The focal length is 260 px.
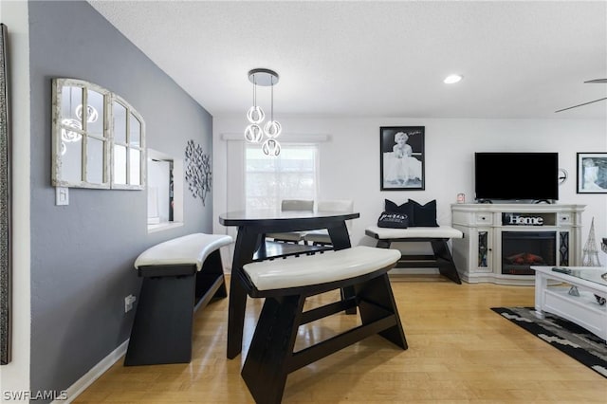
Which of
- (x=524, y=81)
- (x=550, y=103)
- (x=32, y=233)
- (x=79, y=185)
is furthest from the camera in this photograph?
(x=550, y=103)

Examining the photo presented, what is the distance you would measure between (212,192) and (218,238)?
1523mm

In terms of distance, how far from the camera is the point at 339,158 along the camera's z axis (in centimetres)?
376

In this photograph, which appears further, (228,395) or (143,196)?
(143,196)

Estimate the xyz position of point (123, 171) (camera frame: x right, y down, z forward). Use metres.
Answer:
(-1.23, -0.21, 1.80)

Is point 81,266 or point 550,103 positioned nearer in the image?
point 81,266

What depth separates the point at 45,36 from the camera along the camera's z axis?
124 centimetres

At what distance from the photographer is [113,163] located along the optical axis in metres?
1.67

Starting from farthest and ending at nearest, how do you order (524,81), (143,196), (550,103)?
(550,103) > (524,81) > (143,196)

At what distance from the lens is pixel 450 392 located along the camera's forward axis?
54.8 inches

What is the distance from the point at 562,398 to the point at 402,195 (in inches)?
104

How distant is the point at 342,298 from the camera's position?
2406mm

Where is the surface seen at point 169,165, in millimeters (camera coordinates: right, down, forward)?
(-1407, -383, 2748)

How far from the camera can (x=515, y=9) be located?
157cm

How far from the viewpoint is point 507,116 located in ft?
12.0

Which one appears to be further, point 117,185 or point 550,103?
point 550,103

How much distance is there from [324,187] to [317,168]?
292mm

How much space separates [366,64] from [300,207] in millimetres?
1495

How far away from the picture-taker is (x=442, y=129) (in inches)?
149

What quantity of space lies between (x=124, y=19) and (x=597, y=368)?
3.62 m

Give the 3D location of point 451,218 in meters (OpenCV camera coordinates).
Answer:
(2.12, 0.24, 3.74)

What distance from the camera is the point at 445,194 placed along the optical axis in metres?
3.76

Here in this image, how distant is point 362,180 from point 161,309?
2912 mm
